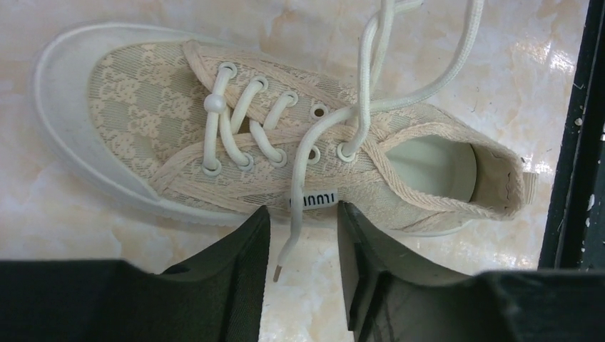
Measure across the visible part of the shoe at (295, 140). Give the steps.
Real span ≈ 19.3 cm
Endpoints: (61, 159), (468, 126)
Span in the image = √((468 - 61)² + (159 - 126)²) = 408 px
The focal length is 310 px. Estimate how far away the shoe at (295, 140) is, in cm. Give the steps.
Distance from the camera = focal length · real span / span in the image = 310 · 19.3 / 408 = 14.7 cm
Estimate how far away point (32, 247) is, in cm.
16.8
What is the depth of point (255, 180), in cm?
14.4
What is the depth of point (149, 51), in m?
0.139
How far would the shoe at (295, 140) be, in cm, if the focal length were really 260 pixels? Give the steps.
Distance from the camera = focal length · real span / span in the image = 260 · 19.3 / 408 = 12.3 cm
